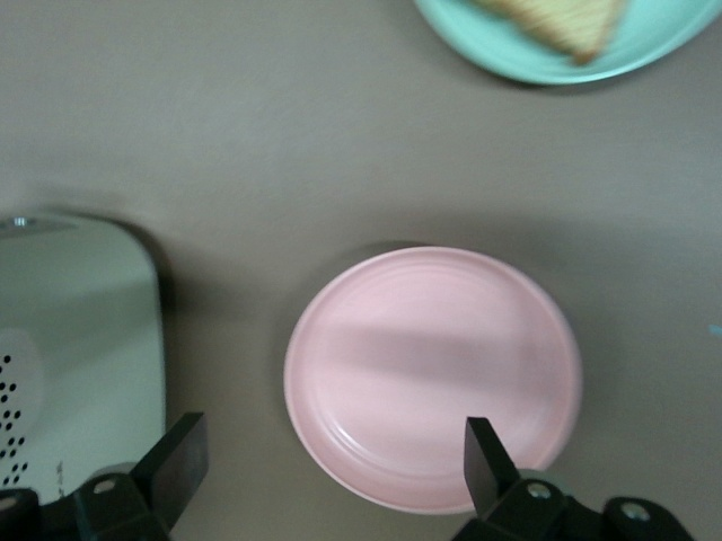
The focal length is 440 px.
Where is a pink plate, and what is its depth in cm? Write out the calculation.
Location: (431, 378)
Edge pixels: (305, 447), (556, 308)
Apparent size = sqrt((556 - 305)^2 + (447 - 308)^2) = 287 px
Physical size: about 20.5 cm
Depth = focal length * physical size / apparent size = 440 * 20.5 / 287 = 31.4 cm
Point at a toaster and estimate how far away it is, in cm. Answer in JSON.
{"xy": [68, 361], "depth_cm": 22.3}
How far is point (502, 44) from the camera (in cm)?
26.3
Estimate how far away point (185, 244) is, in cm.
31.5
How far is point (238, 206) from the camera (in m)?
0.307
